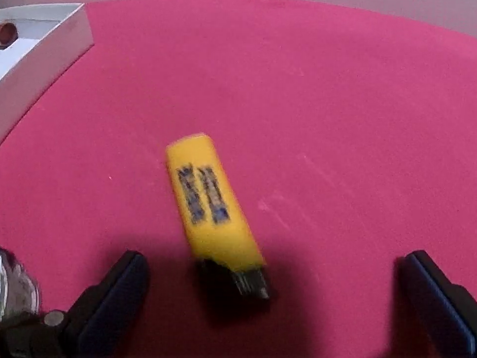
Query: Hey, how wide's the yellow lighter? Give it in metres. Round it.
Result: Something like 0.02 meters.
